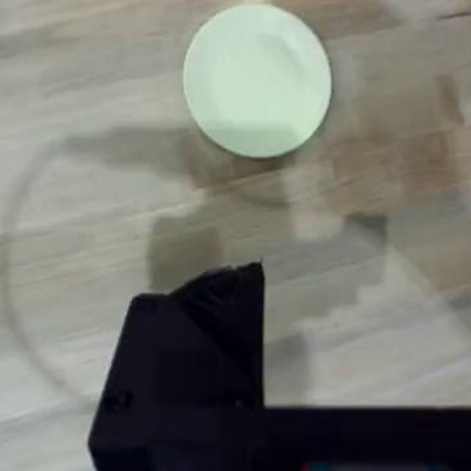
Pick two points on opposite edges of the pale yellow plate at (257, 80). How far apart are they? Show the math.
Physical size ~ 11.6 cm
Opposite edges: (182, 81), (331, 81)
Size in the image = 331 - 182 = 149 px
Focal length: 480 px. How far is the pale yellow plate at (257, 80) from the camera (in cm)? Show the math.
Depth = focal length * physical size / size in the image = 480 * 11.6 / 149 = 37.4 cm
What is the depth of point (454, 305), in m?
0.426
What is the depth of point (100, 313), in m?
0.371
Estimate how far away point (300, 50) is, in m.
0.371
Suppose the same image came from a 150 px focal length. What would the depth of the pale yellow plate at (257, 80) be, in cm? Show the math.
Depth = focal length * physical size / size in the image = 150 * 11.6 / 149 = 11.7 cm
